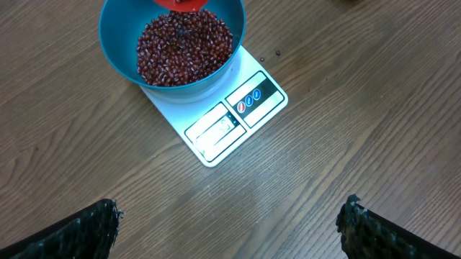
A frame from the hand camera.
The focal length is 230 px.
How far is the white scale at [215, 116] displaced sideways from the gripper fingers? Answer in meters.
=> 0.023 m left
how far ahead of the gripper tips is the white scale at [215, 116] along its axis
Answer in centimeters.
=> 23.1 cm
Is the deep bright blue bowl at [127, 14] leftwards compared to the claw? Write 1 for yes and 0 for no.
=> 1
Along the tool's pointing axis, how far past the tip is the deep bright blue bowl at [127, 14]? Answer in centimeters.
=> 26.3 cm
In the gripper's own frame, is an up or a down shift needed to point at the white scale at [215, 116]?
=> down
